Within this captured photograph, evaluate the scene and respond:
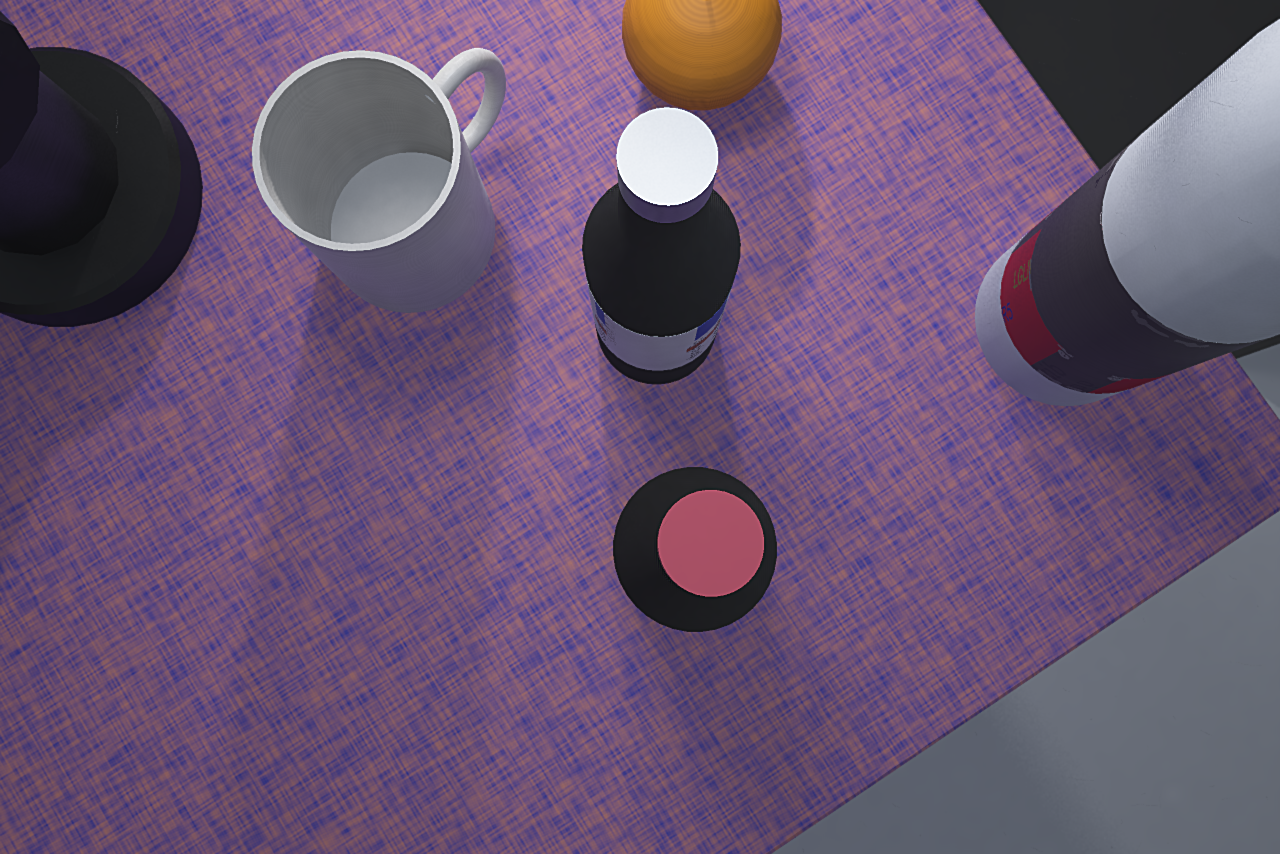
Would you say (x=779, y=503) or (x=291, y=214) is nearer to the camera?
(x=291, y=214)

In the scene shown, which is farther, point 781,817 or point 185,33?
point 185,33

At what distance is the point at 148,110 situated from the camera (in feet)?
1.758

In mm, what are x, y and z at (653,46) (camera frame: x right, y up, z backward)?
(6, 176, -516)

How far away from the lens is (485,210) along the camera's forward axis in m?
0.529

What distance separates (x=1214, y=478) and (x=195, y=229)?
20.47 inches

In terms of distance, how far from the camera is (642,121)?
330 millimetres

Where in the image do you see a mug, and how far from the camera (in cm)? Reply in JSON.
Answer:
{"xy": [382, 173], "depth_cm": 56.4}

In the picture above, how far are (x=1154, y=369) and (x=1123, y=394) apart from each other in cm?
10.7

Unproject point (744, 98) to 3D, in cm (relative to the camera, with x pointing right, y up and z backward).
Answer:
(5.4, 16.9, -57.3)

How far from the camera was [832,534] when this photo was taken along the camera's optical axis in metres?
0.545

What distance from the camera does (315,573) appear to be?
0.543m

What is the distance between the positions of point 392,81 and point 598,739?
31.5 cm

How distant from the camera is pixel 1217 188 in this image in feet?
1.075

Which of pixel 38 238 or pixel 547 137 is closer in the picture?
pixel 38 238

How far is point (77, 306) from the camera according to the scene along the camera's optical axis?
52.7 cm

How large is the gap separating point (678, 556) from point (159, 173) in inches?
14.17

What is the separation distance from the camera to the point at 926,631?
1.769 feet
